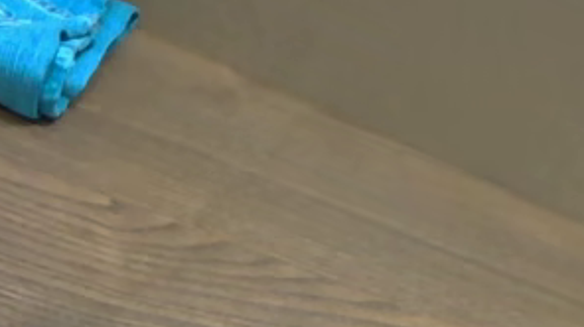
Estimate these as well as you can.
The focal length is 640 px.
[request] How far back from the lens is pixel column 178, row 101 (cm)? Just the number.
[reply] 52.0
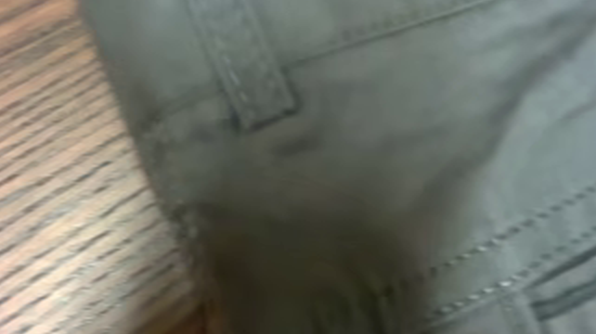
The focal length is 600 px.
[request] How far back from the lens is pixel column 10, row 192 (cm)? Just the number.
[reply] 13.8
